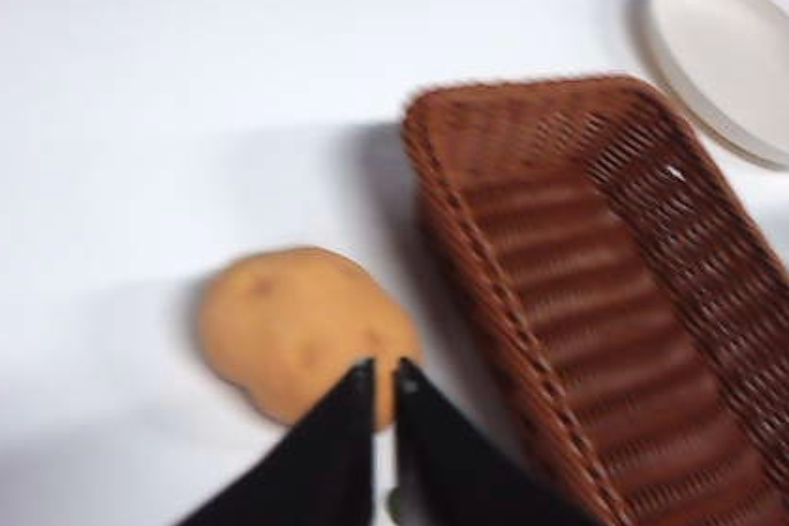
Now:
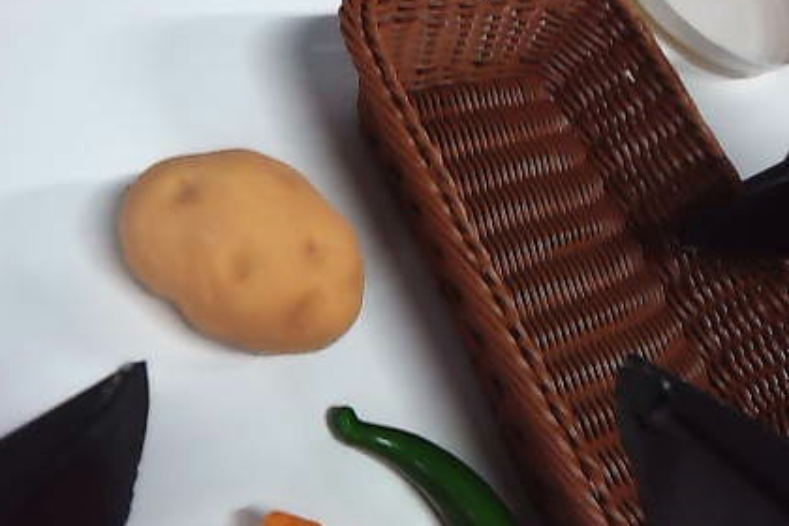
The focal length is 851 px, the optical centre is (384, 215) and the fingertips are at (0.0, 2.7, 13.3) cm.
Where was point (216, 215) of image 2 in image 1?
[287, 306]
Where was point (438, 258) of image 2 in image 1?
[491, 346]
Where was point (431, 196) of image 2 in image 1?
[483, 287]
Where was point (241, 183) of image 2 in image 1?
[309, 277]
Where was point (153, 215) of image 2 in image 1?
[229, 307]
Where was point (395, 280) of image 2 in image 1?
[450, 368]
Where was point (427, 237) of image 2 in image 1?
[480, 327]
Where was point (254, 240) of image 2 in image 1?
[320, 330]
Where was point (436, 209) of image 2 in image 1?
[489, 300]
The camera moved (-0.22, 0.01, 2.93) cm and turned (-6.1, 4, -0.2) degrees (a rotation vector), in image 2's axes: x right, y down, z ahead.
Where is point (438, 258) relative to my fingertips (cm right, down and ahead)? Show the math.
Match in image 1: (491, 346)
Lens distortion: small
With the camera's turn undone = (491, 346) rotated by (6.1, -4, 0.2) degrees = (430, 254)
Disparity in x = 430 - 438 = -8 px, too small to triangulate
Depth ~ 36.6 cm
Right of the camera = (x - centre x) * depth / focal length = (438 - 384) * 36.6 / 851 = 2.3 cm
Down from the camera = (y - centre y) * depth / focal length = (258 - 215) * 36.6 / 851 = 1.8 cm
Offset = (right, down, depth) - fingertips = (2.3, 1.8, 36.6) - (0.0, 2.7, 13.3) = (2.3, -0.9, 23.3) cm
Would the fingertips close on that exact spot? no
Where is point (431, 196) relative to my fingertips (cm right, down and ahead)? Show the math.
Match in image 1: (483, 287)
Lens distortion: small
With the camera's turn undone = (483, 287) rotated by (6.1, -4, 0.2) degrees = (423, 196)
Disparity in x = 423 - 431 = -8 px, too small to triangulate
Depth ~ 32.8 cm
Right of the camera = (x - centre x) * depth / focal length = (431 - 384) * 32.8 / 851 = 1.8 cm
Down from the camera = (y - centre y) * depth / focal length = (196 - 215) * 32.8 / 851 = -0.7 cm
Offset = (right, down, depth) - fingertips = (1.8, -0.7, 32.8) - (0.0, 2.7, 13.3) = (1.8, -3.4, 19.5) cm
Would the fingertips close on that exact spot? no
